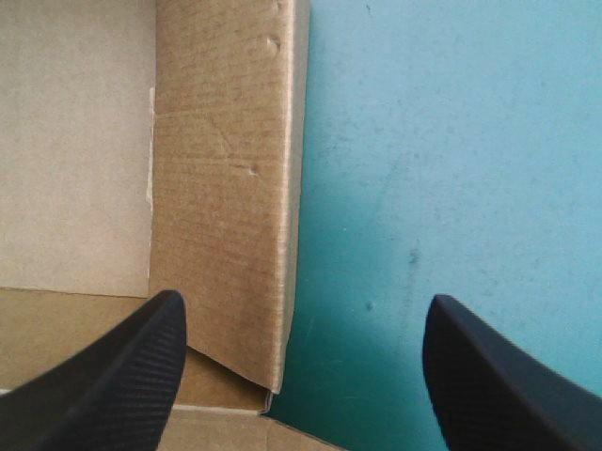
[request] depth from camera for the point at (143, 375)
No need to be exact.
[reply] About 4 in from the camera.
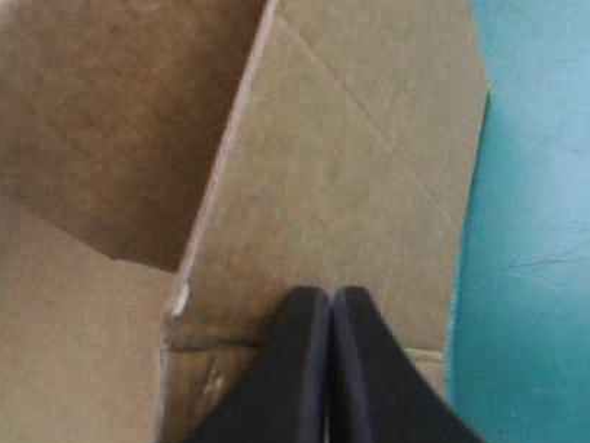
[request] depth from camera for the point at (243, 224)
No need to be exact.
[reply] About 4 in from the camera.
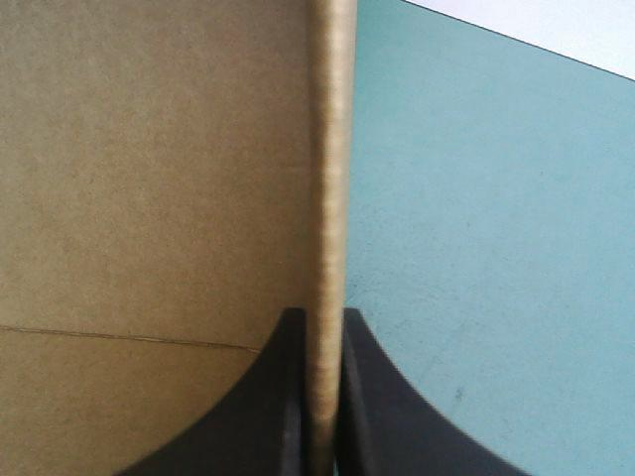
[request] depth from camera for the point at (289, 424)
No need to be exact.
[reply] About 3 in from the camera.
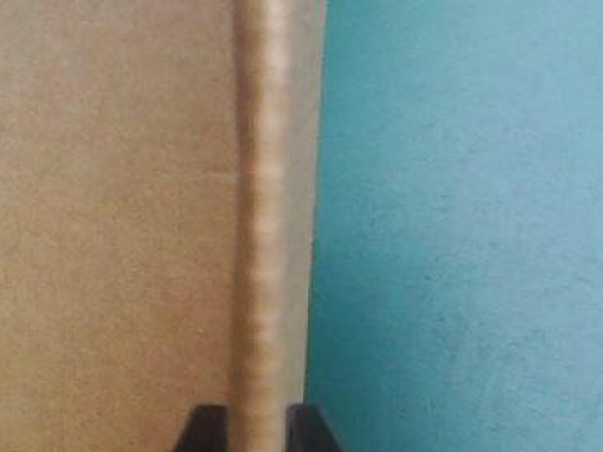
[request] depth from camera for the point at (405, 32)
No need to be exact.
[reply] About 16 in from the camera.
